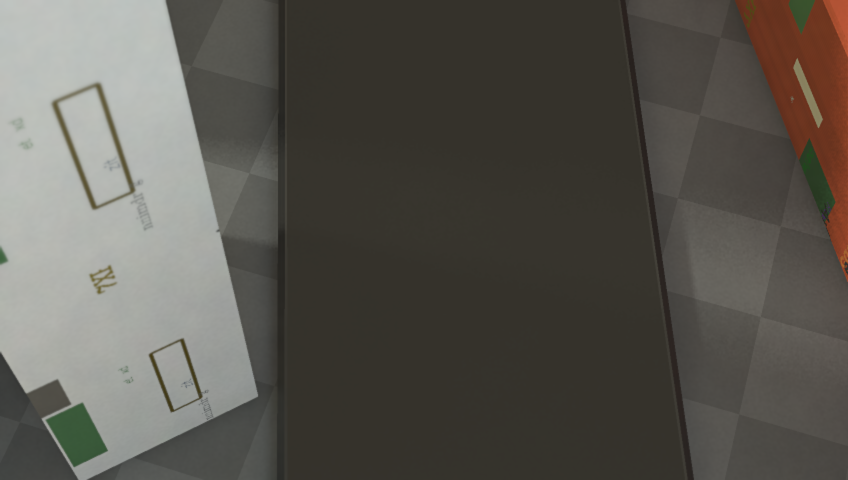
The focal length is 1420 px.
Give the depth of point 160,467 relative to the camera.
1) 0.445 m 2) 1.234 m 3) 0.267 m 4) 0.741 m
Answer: 3)
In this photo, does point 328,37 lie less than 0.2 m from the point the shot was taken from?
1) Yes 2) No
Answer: 2)
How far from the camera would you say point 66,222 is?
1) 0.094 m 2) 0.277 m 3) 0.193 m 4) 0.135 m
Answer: 3)
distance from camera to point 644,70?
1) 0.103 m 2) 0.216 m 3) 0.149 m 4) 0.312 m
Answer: 4)
